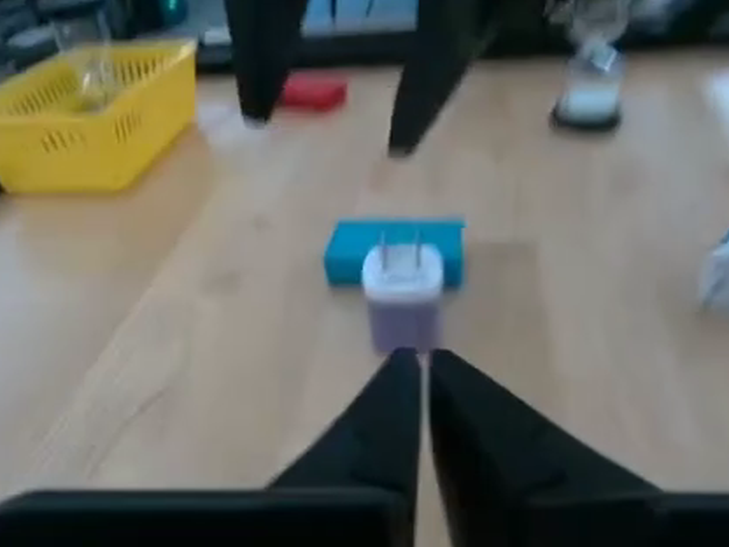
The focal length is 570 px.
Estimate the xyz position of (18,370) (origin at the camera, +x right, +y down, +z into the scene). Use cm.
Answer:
(-14.7, 4.1, 24.1)

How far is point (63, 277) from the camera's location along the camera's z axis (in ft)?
0.965

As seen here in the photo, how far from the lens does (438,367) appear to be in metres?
0.095

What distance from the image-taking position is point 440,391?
8.9 cm

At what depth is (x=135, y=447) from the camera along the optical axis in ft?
0.663

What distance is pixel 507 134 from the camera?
14.92 inches

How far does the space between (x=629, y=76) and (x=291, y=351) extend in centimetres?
36.6

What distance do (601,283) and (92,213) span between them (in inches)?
11.51

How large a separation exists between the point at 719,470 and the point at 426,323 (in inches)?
4.06

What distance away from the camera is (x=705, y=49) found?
1.536ft

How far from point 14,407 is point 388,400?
204mm

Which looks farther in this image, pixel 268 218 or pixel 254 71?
pixel 268 218

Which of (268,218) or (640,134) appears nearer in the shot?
(268,218)

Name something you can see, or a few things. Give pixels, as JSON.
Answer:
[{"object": "blue rectangle", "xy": [351, 255]}]

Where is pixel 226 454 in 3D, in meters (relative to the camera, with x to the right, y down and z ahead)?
(-0.047, 0.062, 0.196)

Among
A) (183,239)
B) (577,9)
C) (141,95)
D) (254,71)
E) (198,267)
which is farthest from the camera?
(141,95)

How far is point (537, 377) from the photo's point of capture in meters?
0.209

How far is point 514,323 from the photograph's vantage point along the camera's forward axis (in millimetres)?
233
